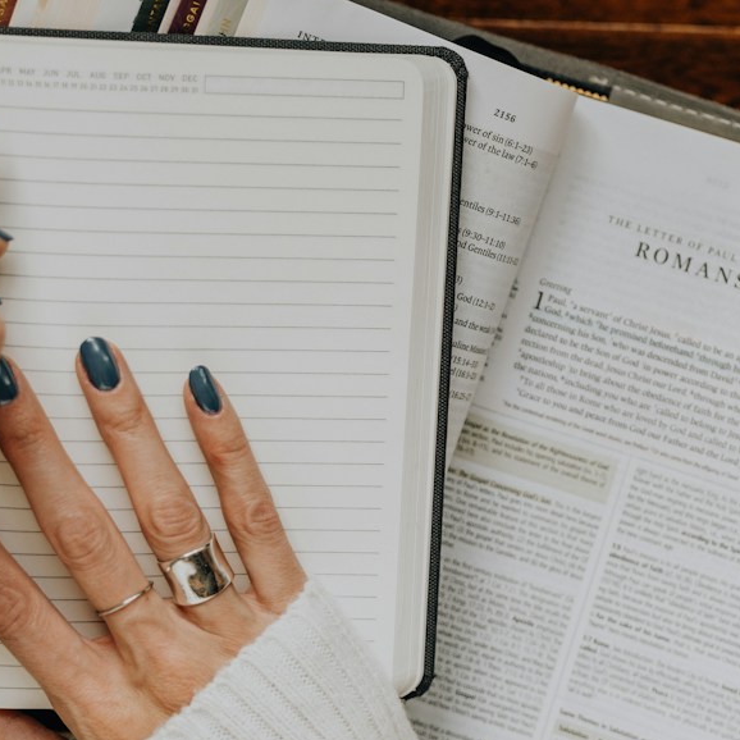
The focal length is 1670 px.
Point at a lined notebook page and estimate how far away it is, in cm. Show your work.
Location: (223, 287)
Edge pixels: (168, 48), (407, 686)
Span in the image = sqrt((407 - 168)^2 + (686 - 48)^2) = 681 px
Physical span ≈ 20.0 cm
Depth = focal length * physical span / span in the image = 1670 * 20.0 / 681 = 49.0 cm
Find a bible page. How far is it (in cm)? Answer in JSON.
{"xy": [676, 494], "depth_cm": 54.3}
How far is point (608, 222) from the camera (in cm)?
53.6
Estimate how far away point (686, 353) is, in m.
0.538
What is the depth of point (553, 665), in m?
0.551
